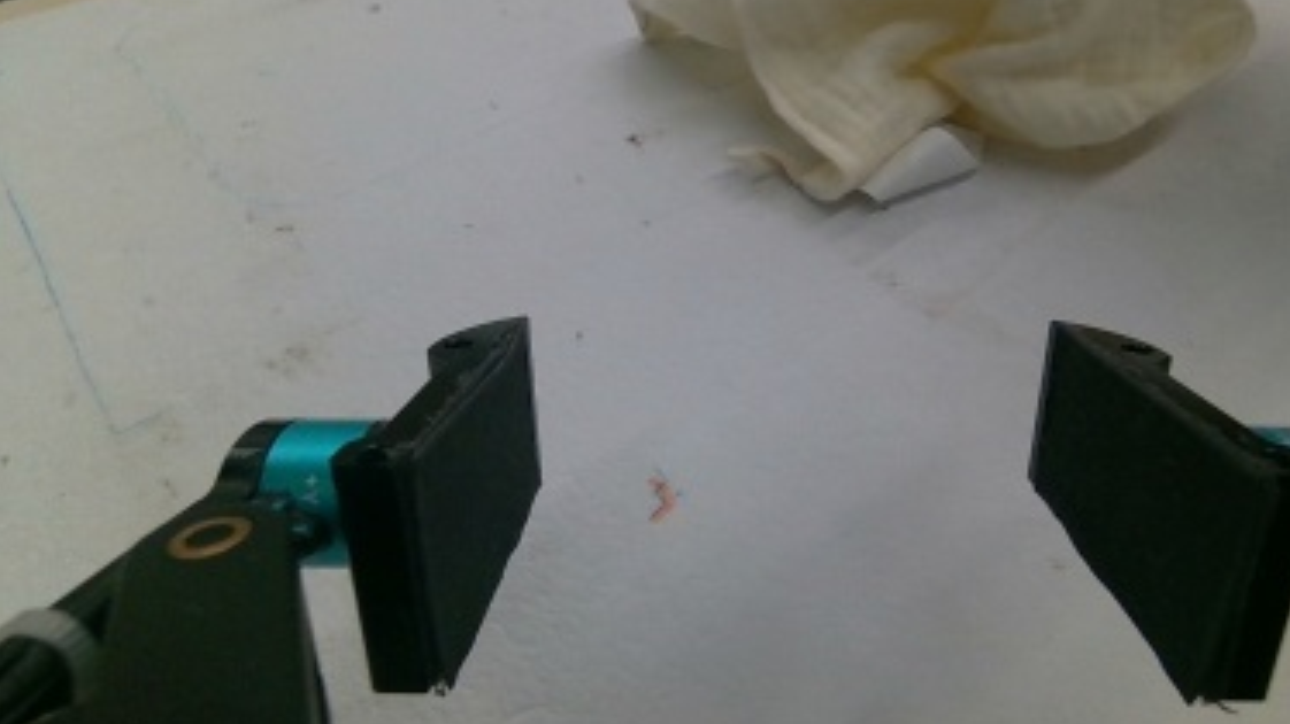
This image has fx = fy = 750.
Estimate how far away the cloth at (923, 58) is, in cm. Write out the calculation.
Physical span ≈ 16.9 cm
Edges: (743, 58), (1239, 58)
Apparent span = 1239 - 743 = 496 px
Depth = focal length × physical span / apparent span = 750 × 16.9 / 496 = 25.6 cm
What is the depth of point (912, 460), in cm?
17.9
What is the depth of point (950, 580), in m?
0.160
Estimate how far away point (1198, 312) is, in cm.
21.0
